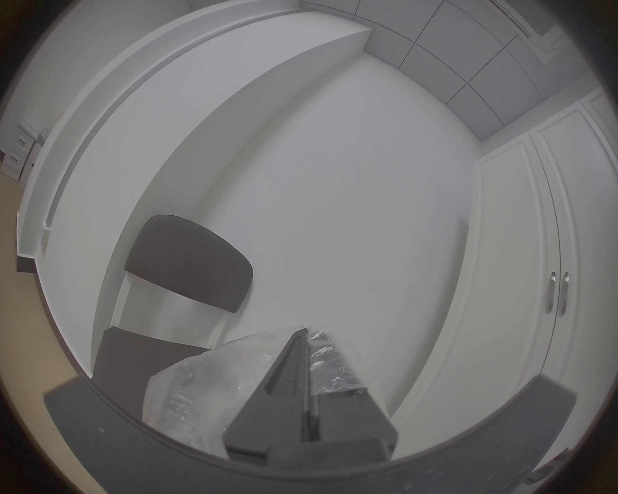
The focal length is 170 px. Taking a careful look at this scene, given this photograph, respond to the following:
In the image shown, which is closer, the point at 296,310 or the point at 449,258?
the point at 296,310

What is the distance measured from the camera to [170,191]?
407mm

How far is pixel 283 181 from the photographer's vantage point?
2.197 feet

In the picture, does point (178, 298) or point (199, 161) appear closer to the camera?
point (199, 161)

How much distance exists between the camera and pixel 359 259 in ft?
2.24

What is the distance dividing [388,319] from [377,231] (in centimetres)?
40.9

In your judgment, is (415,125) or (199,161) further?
(415,125)

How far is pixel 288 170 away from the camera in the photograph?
680 millimetres

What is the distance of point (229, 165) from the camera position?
633 millimetres

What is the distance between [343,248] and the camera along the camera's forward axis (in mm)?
678

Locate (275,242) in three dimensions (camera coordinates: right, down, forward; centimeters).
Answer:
(-12.7, -1.8, 63.6)

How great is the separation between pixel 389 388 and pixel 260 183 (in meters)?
1.18

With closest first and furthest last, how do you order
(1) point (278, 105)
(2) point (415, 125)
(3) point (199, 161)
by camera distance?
1. (3) point (199, 161)
2. (1) point (278, 105)
3. (2) point (415, 125)

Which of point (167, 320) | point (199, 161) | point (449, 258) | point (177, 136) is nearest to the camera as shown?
point (177, 136)

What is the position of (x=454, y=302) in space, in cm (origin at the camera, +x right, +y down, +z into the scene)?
(56.1, 21.2, 49.3)

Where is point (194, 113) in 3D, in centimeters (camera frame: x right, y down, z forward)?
(-35.0, -41.0, 35.9)

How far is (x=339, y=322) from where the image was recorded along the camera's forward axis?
0.64 meters

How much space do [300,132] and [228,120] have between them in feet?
1.22

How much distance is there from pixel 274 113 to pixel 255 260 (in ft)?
2.39

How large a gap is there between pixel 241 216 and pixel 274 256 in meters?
0.21

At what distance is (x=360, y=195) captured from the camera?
28.40 inches

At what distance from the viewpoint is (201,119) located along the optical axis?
362 millimetres

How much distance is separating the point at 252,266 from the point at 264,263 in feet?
0.15
